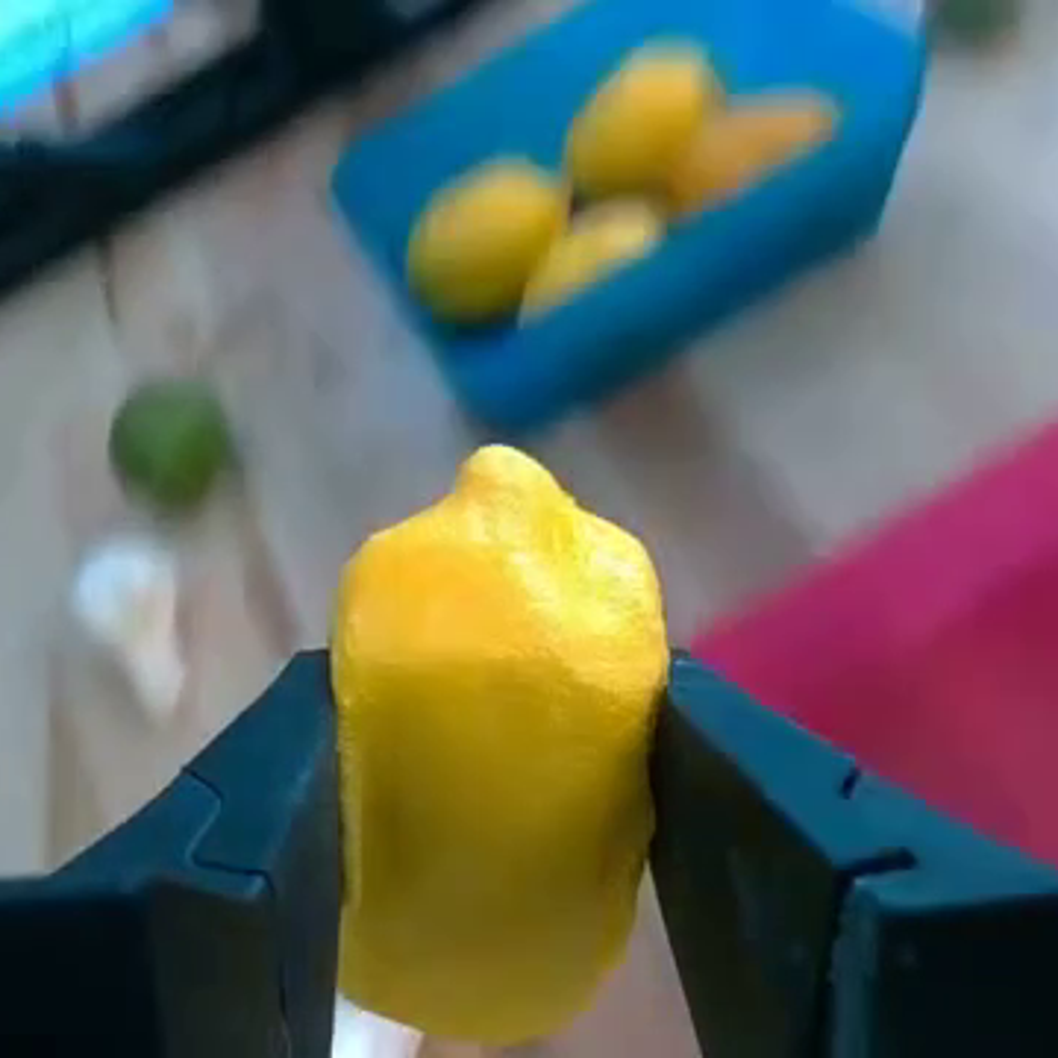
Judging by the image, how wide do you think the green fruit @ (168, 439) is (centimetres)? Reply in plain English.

Best guess: 4.7 cm.

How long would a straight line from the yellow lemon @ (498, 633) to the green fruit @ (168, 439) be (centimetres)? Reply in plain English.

31.9 cm

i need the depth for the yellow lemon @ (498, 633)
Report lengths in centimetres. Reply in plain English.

It's about 9.2 cm away.

